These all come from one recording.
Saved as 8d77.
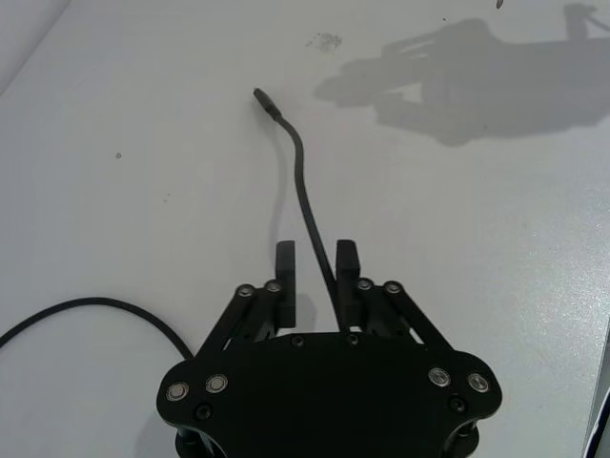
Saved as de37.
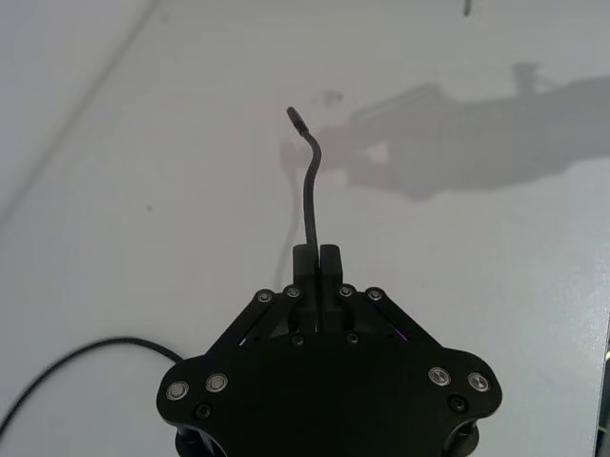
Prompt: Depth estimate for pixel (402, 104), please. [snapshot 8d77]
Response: 251 mm

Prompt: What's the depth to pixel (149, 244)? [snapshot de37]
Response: 313 mm

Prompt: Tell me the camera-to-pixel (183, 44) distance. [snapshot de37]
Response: 424 mm

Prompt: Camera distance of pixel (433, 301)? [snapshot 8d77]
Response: 203 mm

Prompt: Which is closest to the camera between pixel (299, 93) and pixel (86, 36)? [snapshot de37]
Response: pixel (299, 93)

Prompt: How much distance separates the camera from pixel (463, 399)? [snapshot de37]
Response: 96 mm

